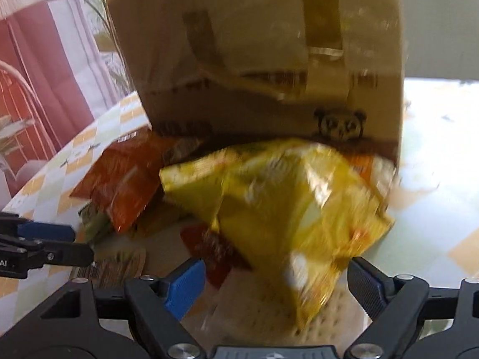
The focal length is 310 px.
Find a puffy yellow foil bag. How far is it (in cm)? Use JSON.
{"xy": [296, 210], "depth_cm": 17.5}
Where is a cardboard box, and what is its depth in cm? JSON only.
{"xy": [257, 33], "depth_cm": 23.4}
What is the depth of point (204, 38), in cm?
25.2
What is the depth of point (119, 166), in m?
0.28
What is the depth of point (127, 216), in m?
0.25
